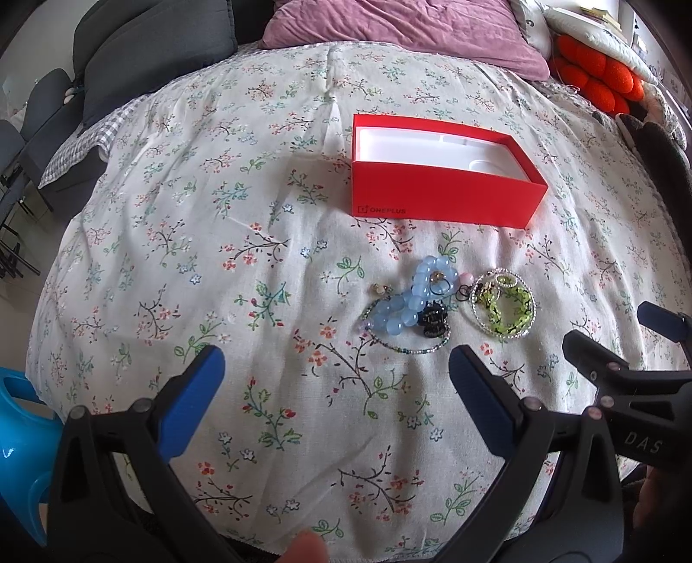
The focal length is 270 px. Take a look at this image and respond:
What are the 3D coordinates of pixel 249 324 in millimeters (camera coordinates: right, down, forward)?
(-61, 37, 184)

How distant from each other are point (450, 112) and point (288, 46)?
0.497m

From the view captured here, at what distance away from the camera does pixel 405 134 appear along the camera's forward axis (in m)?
0.232

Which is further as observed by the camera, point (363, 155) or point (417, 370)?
point (363, 155)

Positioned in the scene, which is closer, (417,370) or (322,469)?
(322,469)

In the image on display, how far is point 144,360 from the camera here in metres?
0.165

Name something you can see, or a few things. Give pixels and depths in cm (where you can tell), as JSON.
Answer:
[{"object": "purple pillow", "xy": [402, 26]}, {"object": "orange cushion", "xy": [596, 78]}, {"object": "clear bead ring", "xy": [504, 307]}, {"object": "blue bead bracelet", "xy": [411, 298]}, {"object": "thin bead chain", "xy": [402, 344]}, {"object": "open red box", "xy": [440, 190], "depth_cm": 19.4}]

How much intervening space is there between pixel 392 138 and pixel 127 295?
0.301 metres

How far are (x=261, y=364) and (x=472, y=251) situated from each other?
0.622 feet

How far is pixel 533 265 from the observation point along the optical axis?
0.195m

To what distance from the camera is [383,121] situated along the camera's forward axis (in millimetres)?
233

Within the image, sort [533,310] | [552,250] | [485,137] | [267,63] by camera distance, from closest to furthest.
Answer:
[533,310] → [552,250] → [485,137] → [267,63]

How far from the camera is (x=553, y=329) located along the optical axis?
6.27 inches

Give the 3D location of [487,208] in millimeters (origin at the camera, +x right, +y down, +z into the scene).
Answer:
(135, -57, 202)

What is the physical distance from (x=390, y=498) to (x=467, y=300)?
153 mm

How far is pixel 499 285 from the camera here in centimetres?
19.1

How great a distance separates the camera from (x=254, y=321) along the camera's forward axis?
18.6cm

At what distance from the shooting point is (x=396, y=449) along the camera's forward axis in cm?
13.5
